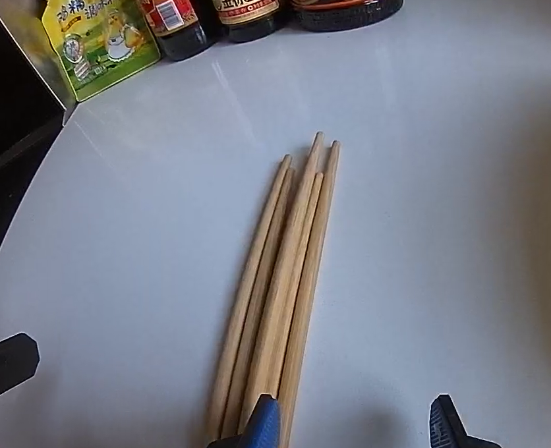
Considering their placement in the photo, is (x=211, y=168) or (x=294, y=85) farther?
(x=294, y=85)

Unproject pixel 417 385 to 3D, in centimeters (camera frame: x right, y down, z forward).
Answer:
(4.9, 5.6, 12.8)

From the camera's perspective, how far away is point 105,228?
255mm

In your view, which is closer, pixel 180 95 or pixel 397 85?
pixel 397 85

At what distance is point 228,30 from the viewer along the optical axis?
36.4cm

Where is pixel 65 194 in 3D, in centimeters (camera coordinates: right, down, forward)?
(-17.8, -3.3, 31.3)

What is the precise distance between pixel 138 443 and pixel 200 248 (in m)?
0.100

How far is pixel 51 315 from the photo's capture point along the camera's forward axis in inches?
8.91

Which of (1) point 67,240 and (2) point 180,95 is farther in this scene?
(2) point 180,95

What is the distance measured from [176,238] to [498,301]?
0.164 metres

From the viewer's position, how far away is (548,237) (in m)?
0.145

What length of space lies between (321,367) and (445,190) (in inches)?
3.92

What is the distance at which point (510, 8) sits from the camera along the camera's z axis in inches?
11.35

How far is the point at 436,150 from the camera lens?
0.196m

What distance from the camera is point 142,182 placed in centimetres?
26.9

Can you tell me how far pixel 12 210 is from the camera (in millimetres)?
354

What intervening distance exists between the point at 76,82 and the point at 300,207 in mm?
405

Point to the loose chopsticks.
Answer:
(280, 288)
